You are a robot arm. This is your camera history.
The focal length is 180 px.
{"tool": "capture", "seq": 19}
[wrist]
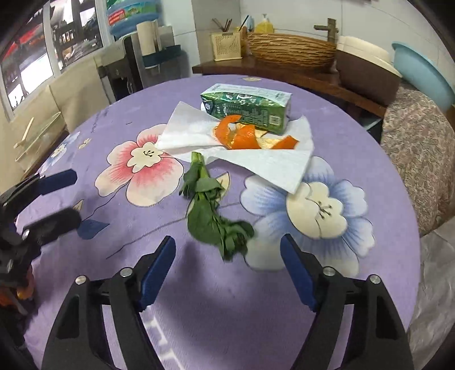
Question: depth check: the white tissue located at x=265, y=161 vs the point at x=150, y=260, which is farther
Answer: Farther: the white tissue located at x=265, y=161

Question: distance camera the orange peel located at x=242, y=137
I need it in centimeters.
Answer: It's roughly 16.5 cm from the lens.

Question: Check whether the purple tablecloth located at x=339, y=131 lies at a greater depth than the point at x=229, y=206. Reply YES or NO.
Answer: YES

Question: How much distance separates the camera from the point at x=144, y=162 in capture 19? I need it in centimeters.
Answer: The point at x=144, y=162 in capture 19 sits about 20.8 cm away.

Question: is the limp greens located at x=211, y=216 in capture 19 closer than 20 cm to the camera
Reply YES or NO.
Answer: YES

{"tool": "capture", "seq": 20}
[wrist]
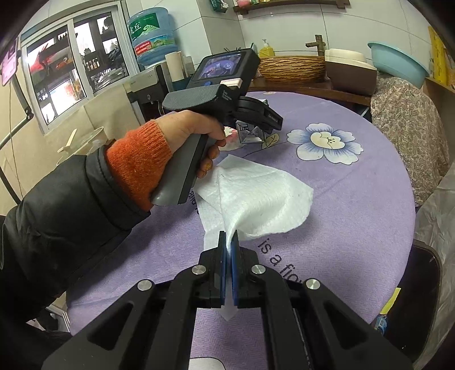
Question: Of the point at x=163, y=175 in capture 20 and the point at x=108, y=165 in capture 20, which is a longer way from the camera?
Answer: That would be the point at x=163, y=175 in capture 20.

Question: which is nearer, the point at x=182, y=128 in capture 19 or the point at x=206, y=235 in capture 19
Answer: That would be the point at x=206, y=235 in capture 19.

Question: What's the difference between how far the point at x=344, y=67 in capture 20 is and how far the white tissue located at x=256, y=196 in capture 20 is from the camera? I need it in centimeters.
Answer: Estimated 27.2 cm.

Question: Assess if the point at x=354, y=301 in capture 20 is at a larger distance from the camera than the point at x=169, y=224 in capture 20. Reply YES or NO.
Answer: NO

